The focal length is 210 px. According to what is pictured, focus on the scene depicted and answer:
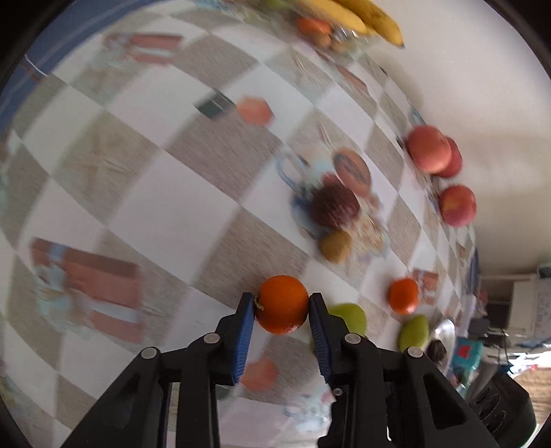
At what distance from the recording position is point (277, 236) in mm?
147

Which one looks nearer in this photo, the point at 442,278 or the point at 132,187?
the point at 132,187

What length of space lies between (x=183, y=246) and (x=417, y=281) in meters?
0.270

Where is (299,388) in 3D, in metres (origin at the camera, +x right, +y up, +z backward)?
(0.018, -0.125, -0.150)

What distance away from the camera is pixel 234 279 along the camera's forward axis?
13.2cm

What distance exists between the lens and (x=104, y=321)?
3.55 inches

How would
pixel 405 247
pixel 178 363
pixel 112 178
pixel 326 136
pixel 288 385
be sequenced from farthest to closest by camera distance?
1. pixel 405 247
2. pixel 326 136
3. pixel 288 385
4. pixel 112 178
5. pixel 178 363

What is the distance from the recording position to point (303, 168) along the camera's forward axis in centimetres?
15.8

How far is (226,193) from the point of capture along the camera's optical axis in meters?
0.131

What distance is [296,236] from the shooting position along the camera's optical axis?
0.154m

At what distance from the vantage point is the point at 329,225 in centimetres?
14.6

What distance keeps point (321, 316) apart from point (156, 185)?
12.0cm

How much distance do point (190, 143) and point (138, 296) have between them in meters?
0.102

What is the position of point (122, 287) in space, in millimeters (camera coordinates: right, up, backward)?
(-92, -27, -99)

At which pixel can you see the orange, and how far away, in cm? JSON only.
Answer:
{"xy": [282, 303], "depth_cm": 11.5}

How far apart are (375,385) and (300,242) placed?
0.115 metres

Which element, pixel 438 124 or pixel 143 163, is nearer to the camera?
pixel 143 163

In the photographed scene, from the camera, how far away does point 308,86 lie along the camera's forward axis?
16.3 centimetres
